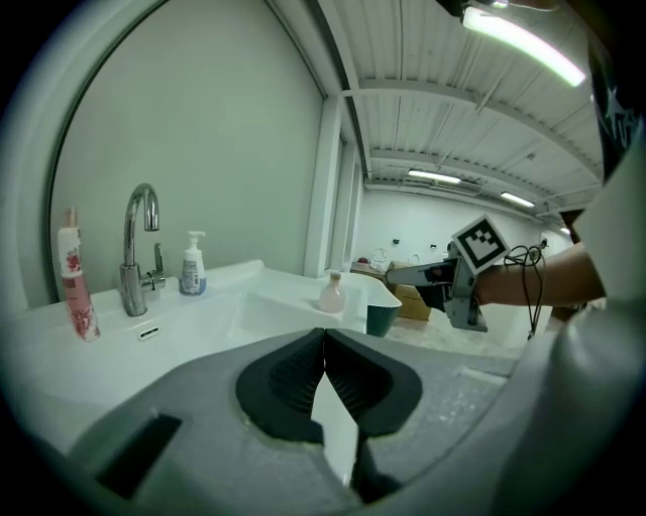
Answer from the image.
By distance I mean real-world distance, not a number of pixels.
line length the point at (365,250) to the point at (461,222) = 2.9 m
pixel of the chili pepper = Chili pepper not visible
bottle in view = Yep
